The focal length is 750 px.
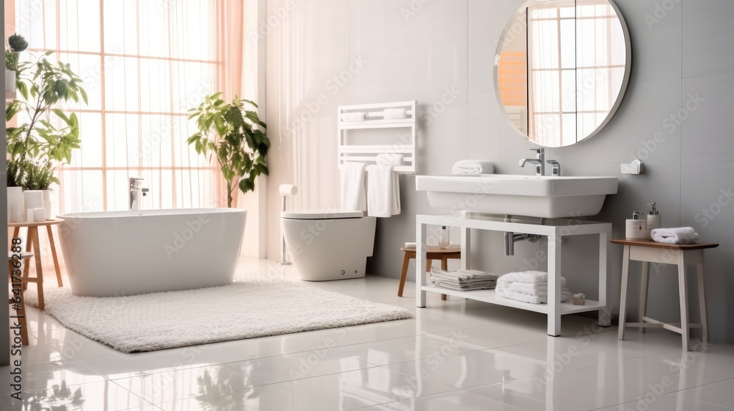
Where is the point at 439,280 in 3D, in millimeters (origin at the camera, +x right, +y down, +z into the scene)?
(451, 469, 4699)

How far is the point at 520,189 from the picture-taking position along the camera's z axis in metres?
4.05

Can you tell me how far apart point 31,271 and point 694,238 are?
512 cm

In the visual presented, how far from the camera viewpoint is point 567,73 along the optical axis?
457cm

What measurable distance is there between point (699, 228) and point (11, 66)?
4528 mm

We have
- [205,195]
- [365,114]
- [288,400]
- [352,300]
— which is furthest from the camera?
[205,195]

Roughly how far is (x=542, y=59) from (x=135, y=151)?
12.8 feet

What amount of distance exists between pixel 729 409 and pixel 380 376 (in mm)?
1347

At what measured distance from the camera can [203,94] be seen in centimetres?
734

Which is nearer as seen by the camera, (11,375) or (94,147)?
(11,375)

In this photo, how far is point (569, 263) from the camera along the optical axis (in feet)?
15.1

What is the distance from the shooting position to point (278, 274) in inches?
246

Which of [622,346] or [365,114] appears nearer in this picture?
[622,346]

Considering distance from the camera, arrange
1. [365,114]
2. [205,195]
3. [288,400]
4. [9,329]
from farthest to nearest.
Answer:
[205,195] → [365,114] → [9,329] → [288,400]

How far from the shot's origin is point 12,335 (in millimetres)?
3895

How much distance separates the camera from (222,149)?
693cm

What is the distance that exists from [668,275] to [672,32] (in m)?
1.30

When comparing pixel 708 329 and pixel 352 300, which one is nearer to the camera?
pixel 708 329

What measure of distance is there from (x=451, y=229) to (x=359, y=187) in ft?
2.93

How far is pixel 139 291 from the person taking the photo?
514cm

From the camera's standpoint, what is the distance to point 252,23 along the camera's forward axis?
24.2ft

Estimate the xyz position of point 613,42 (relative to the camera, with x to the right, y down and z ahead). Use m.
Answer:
(1.41, -0.93, 4.30)

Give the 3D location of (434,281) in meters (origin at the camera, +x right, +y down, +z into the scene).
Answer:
(0.42, 0.48, 4.76)
